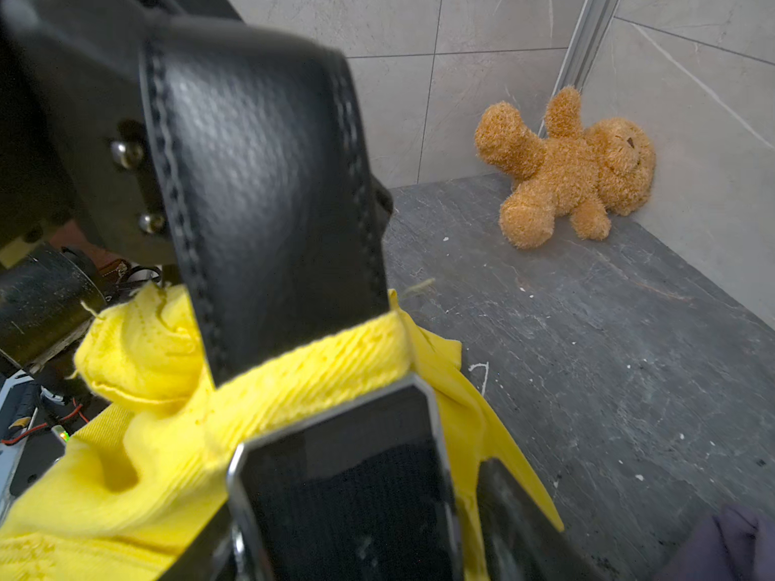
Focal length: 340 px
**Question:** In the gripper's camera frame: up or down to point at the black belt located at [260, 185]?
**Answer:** Up

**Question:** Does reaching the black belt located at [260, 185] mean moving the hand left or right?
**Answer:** Left

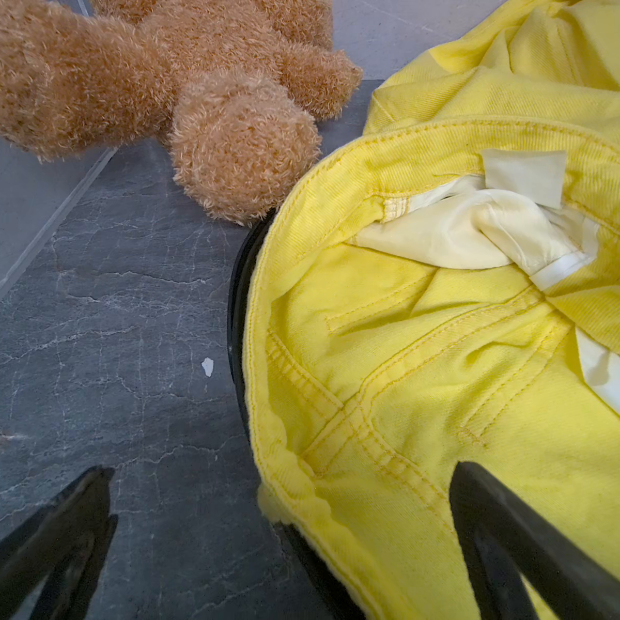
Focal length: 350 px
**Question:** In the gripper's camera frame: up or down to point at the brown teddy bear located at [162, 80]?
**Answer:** Up

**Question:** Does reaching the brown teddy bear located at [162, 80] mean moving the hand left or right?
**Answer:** Left

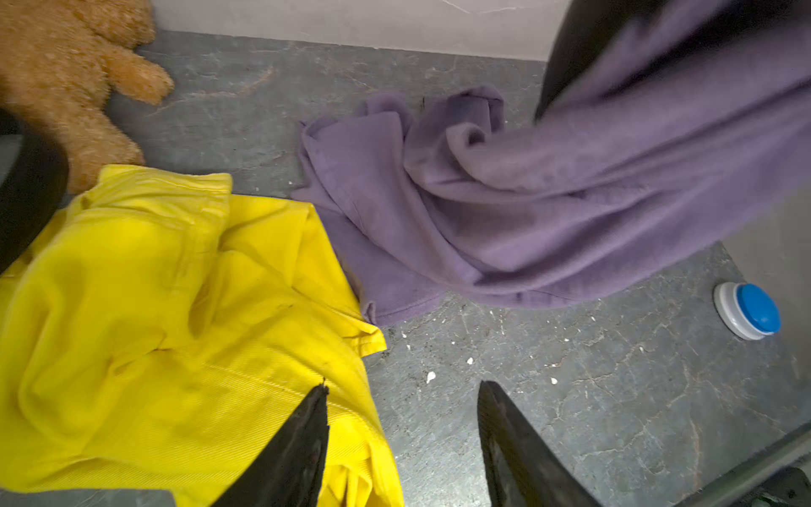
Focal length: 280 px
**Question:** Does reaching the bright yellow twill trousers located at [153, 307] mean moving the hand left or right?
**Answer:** Left

